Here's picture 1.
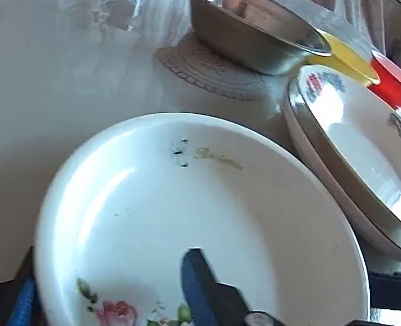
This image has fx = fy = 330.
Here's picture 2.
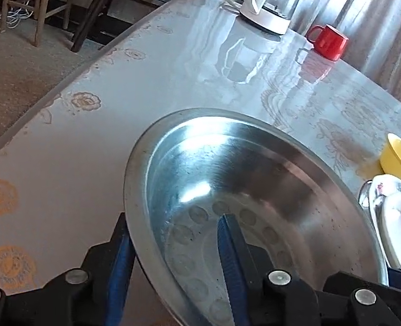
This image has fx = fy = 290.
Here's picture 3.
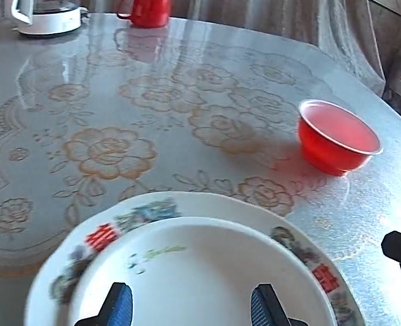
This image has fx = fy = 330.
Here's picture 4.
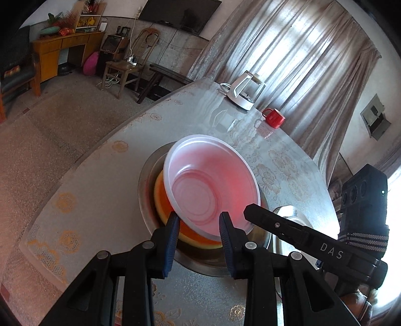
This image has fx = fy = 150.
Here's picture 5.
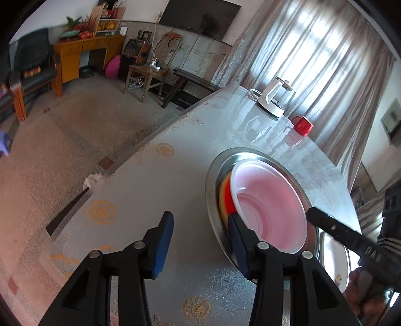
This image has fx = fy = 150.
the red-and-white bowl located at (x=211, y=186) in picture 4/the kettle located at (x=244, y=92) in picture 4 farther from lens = The kettle
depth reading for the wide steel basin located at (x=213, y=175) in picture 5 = 13.7cm
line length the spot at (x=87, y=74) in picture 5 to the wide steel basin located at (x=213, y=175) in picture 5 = 281.3cm
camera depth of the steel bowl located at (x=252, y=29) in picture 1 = 25.7cm
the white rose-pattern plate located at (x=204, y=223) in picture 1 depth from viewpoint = 15.6cm
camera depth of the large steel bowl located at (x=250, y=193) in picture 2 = 20.1cm
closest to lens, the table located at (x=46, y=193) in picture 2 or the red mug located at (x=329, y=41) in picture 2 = The table
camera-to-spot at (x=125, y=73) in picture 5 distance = 176.4cm
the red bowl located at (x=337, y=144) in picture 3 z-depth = 32.4cm
